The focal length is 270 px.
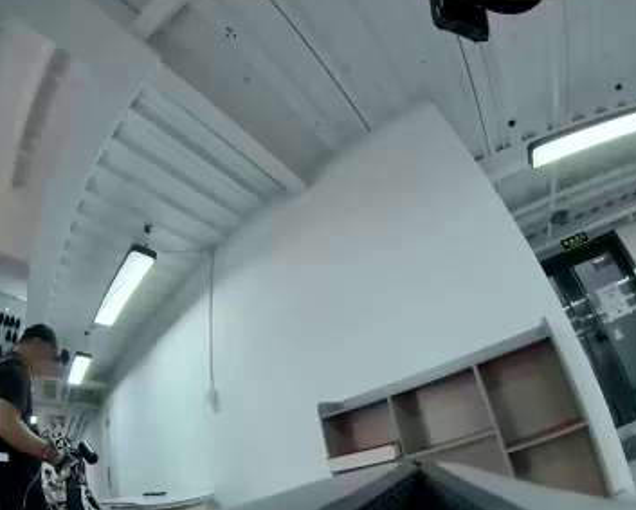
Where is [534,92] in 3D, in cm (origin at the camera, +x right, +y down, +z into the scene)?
(141.0, -130.5, 150.3)

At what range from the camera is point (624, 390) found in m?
1.345

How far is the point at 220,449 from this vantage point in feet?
5.065

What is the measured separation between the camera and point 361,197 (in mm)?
1556

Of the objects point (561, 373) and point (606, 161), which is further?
point (606, 161)

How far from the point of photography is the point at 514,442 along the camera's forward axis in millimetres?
536

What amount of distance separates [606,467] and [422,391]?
66.4 centimetres

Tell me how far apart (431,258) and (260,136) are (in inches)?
50.37

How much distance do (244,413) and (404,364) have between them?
108.5 centimetres

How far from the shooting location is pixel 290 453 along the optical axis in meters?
1.146

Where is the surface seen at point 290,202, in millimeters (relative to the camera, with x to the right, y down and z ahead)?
(-193, -367, 2034)

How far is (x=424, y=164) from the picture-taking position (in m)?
1.357

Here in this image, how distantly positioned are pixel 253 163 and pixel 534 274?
1.889m

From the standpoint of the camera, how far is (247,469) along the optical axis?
131.1 centimetres

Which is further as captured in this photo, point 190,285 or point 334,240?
point 190,285

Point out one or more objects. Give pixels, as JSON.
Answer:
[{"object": "standing person", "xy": [9, 474]}]

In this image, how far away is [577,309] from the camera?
81.83 inches
